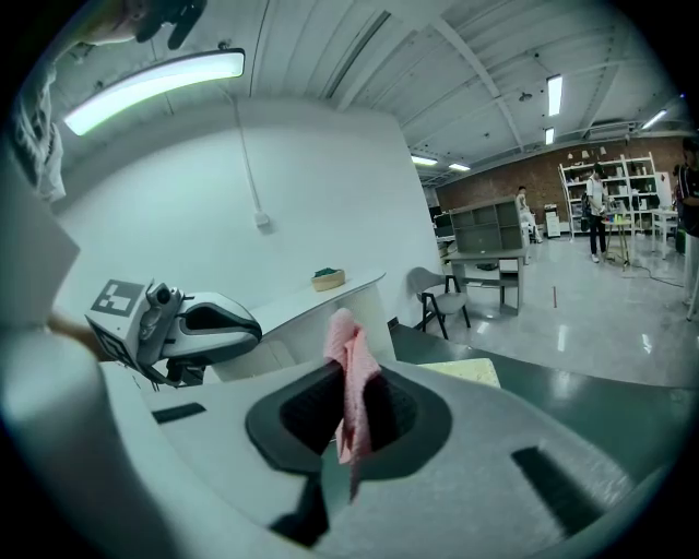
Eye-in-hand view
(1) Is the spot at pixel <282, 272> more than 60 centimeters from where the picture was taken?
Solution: yes
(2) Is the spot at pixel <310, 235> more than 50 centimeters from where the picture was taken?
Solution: yes
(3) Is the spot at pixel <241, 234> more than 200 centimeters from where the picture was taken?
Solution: no
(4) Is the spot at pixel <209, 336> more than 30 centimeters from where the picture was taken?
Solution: no
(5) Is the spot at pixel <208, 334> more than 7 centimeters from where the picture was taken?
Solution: yes
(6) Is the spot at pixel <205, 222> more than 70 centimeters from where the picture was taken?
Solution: yes
